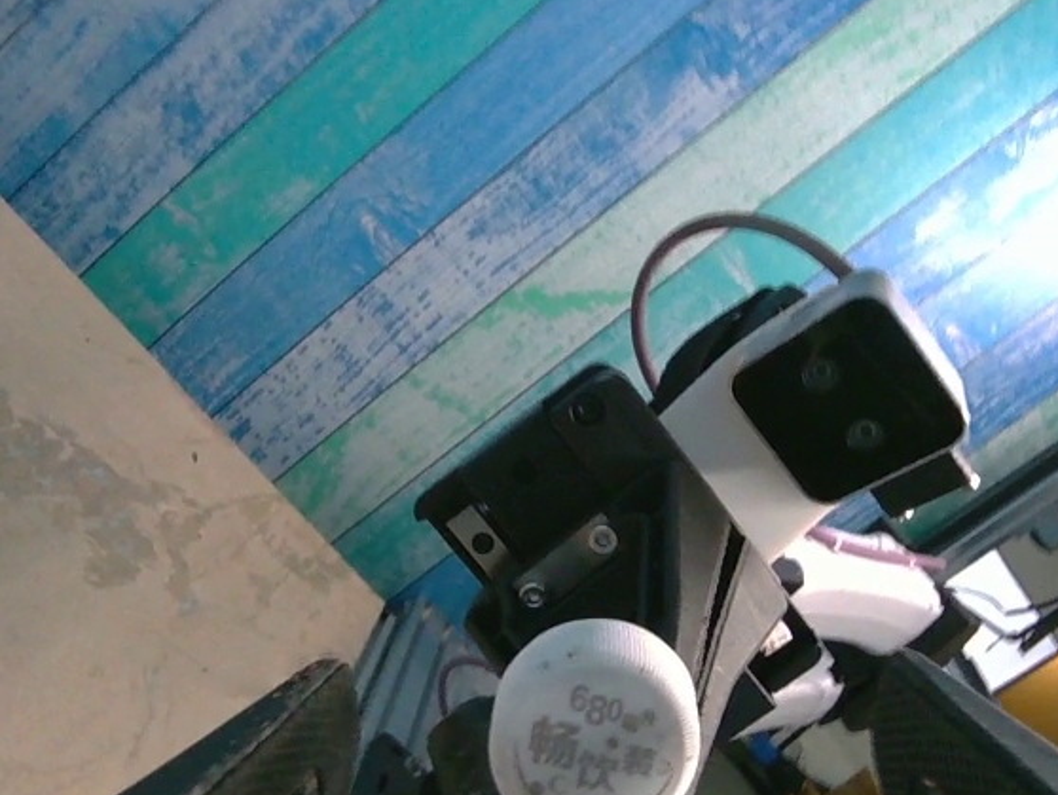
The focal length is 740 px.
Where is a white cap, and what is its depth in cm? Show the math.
Position in the image: (592, 735)
Opposite edges: (487, 742), (699, 724)
Span in pixels = sqrt((699 - 487)**2 + (742 - 724)**2) = 213 px
Real span ~ 2.9 cm
Distance = focal length * real span / span in pixels = 740 * 2.9 / 213 = 10.1 cm
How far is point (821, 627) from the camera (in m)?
0.414
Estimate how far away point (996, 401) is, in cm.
71.9
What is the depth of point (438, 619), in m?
0.743
